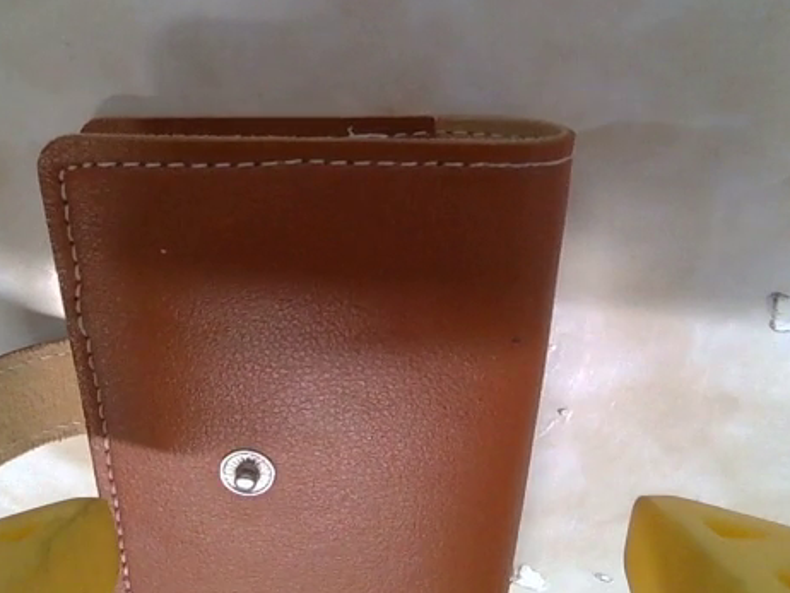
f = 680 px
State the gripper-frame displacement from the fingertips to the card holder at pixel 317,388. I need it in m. 0.008 to the left, then 0.013 up, then 0.015 forward
